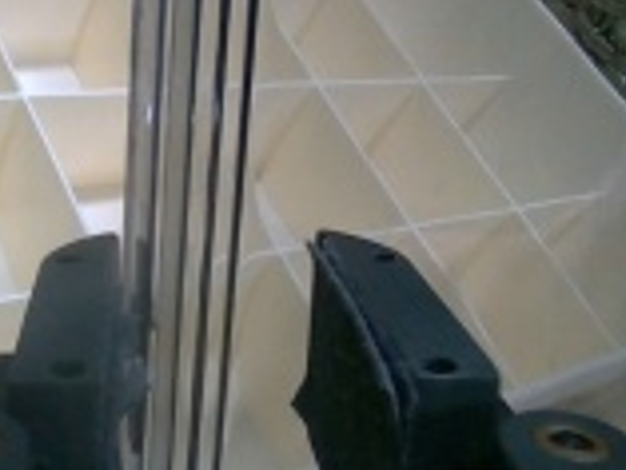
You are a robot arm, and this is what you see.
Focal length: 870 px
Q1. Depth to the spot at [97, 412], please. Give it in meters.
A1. 0.072 meters from the camera.

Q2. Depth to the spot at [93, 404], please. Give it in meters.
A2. 0.071 meters from the camera.

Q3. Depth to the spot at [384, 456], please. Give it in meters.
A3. 0.079 meters from the camera.

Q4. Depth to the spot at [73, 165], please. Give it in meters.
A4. 0.266 meters from the camera.

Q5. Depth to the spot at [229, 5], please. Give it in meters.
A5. 0.073 meters from the camera.

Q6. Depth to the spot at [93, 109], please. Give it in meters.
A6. 0.252 meters from the camera.

